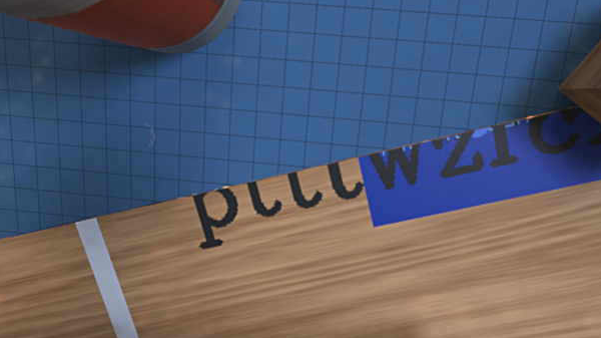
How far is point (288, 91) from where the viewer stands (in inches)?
5.09

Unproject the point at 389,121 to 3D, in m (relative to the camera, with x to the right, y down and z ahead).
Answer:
(0.030, -0.016, 0.129)

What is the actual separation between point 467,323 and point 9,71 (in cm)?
18.6

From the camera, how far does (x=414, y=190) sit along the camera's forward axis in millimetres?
130

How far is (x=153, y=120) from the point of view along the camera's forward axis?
134 millimetres

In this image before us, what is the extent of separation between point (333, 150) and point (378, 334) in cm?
7.1

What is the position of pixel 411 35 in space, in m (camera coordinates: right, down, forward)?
(0.036, -0.043, 0.123)

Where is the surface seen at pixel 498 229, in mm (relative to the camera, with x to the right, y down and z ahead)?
(68, 21, 131)

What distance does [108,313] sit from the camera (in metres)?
0.15

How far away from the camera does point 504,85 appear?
0.12m

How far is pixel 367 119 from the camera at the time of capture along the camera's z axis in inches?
5.08

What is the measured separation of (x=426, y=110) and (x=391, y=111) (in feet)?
0.04

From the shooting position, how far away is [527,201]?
12.8 centimetres

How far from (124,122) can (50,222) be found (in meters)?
0.05

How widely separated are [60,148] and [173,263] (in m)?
0.06

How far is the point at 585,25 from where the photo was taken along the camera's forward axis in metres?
0.12

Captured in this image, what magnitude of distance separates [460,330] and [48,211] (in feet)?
0.52

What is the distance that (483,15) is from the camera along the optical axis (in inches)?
4.74
